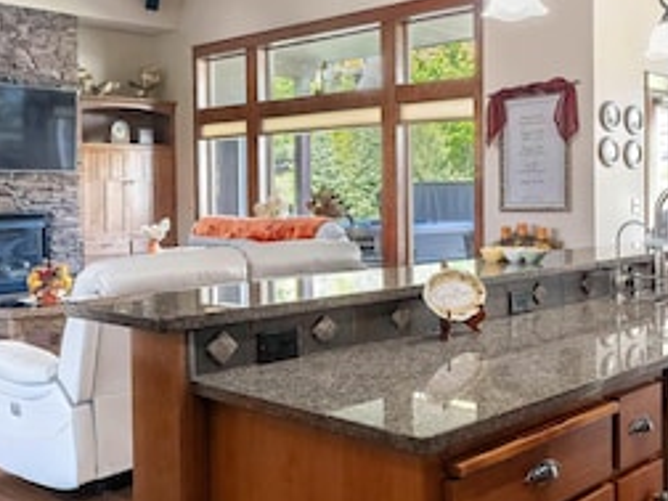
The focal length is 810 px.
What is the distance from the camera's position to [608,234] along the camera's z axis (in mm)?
5803

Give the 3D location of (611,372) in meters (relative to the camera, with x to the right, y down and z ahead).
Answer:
(0.60, 0.26, 1.68)

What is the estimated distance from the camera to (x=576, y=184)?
5.74 m

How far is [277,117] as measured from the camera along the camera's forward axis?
8511 millimetres

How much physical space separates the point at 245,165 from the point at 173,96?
1.48m

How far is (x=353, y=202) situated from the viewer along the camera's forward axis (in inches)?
310

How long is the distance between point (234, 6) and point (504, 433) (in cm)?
807

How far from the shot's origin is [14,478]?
4.12m

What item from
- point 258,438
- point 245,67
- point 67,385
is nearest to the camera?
point 258,438

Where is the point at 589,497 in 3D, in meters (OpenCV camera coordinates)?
(0.53, 0.50, 1.63)

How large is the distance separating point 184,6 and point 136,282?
7.02 metres

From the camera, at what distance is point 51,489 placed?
3.89 meters

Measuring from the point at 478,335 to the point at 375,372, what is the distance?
539 millimetres

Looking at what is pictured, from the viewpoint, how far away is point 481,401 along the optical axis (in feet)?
4.97

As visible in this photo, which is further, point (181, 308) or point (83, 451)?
point (83, 451)

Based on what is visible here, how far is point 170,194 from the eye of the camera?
996 centimetres

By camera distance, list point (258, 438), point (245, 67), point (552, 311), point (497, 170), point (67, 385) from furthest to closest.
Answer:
point (245, 67), point (497, 170), point (67, 385), point (552, 311), point (258, 438)

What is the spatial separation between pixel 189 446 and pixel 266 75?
7208mm

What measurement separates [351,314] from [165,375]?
1.73 ft

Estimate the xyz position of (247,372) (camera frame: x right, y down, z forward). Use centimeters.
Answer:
(-18, 27, 188)

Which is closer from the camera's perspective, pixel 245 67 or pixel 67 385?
pixel 67 385

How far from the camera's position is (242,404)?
1693 millimetres
